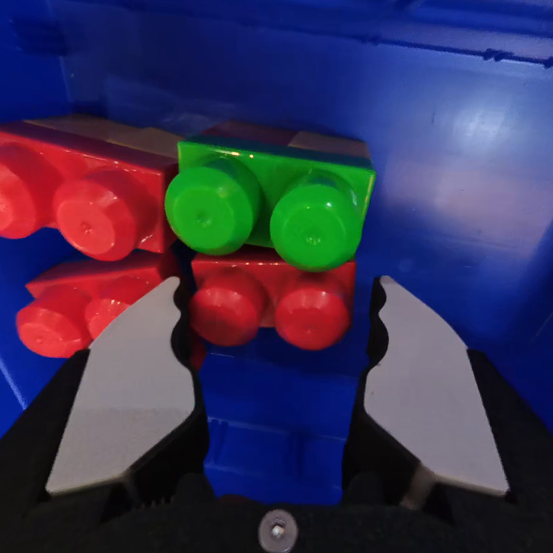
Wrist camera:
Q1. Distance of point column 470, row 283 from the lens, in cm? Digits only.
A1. 18.1

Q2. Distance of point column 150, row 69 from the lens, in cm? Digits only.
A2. 15.1

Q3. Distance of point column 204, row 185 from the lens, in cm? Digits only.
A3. 9.3

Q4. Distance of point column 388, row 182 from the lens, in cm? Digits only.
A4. 16.0

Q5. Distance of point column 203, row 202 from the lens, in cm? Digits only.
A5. 9.5

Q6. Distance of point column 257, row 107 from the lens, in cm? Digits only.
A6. 15.2

